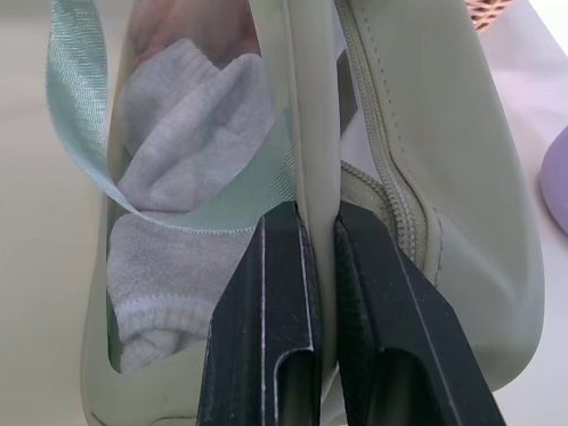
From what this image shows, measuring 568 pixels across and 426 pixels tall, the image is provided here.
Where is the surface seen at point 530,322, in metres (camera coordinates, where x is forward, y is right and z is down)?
(0.100, 0.053, 0.024)

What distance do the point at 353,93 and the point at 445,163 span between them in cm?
3.1

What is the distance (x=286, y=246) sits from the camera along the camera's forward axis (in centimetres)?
7.2

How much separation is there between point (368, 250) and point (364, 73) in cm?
6.7

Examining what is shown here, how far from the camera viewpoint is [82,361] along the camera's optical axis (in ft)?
0.588

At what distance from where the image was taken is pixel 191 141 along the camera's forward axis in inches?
7.22

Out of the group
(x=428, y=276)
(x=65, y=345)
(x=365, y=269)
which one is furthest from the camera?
(x=65, y=345)

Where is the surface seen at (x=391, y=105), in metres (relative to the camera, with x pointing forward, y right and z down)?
(0.118, 0.028, -0.028)

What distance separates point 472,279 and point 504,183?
0.027m

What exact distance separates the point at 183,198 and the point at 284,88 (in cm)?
9.9

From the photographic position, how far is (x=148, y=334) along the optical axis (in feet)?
0.549

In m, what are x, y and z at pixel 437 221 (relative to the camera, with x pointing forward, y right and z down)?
(0.100, 0.034, 0.002)

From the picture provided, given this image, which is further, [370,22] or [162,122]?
[162,122]

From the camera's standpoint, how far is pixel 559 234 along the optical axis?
1.243 ft

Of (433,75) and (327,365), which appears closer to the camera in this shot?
(327,365)

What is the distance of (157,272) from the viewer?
174mm

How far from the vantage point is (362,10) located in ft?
0.422

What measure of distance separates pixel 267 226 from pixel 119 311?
0.117 metres

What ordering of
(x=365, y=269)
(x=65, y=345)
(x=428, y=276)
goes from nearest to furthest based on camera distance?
(x=365, y=269), (x=428, y=276), (x=65, y=345)

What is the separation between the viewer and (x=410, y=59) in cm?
12.2

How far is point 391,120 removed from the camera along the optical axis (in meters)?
0.117

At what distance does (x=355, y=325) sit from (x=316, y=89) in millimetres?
47

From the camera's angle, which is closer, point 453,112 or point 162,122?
point 453,112
